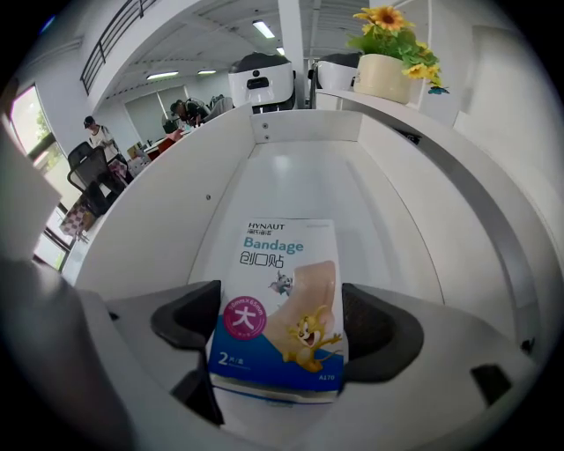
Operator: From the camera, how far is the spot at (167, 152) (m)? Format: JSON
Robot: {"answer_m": 0.093}
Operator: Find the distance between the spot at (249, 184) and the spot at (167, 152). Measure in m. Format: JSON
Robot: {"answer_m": 0.127}
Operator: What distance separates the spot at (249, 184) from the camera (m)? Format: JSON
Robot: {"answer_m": 0.208}
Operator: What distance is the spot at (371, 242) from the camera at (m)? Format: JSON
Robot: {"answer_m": 0.124}
